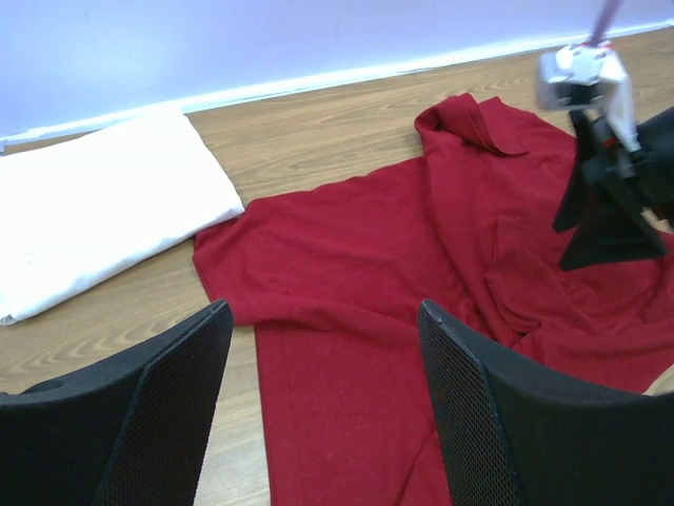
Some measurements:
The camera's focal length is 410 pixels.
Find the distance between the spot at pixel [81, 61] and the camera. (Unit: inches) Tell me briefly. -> About 20.2in.
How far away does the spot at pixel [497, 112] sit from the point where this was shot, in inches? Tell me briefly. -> Somewhere near 22.4in.
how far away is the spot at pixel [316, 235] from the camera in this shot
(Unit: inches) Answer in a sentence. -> The spot at pixel [316, 235] sits about 18.3in away.
